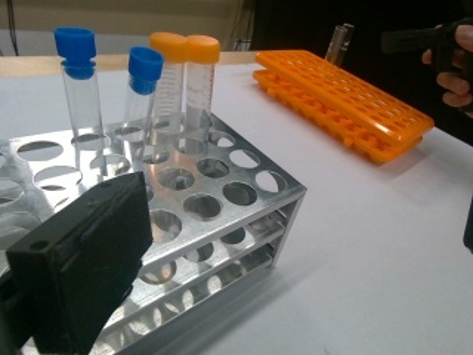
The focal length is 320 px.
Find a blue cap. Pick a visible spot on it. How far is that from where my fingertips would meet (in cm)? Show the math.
Where the fingertips would meet: at (301, 183), depth ~ 11.2 cm
Blue cap: at (145, 62), depth ~ 15.3 cm
Forward = object depth - fingertip depth = 15.3 - 11.2 = 4.1 cm
Right of the fingertips ~ -7.1 cm
Down from the fingertips ~ -5.7 cm
Straight-line distance = sqrt(forward**2 + right**2 + down**2) = sqrt(4.1**2 + (-7.1)**2 + (-5.7)**2) = 10.0 cm
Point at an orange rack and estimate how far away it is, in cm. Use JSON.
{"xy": [376, 124], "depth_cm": 37.0}
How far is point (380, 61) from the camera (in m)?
1.193
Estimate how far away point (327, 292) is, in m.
0.228
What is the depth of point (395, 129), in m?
0.375
